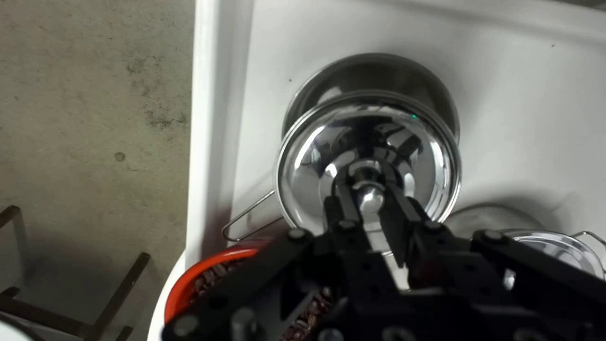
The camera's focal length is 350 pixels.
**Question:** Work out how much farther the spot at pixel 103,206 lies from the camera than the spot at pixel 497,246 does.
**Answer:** 1.101 m.

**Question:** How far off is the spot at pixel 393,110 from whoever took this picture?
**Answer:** 0.168 m.

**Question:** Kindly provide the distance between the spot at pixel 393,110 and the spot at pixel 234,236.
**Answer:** 0.154 m.

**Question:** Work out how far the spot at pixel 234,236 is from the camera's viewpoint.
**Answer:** 0.260 m.

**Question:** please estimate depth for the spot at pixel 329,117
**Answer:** 0.171 m.

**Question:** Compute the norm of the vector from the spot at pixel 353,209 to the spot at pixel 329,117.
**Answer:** 0.051 m.

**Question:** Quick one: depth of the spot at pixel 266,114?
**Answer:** 0.219 m.

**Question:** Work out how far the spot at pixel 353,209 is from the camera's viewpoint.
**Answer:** 0.144 m.

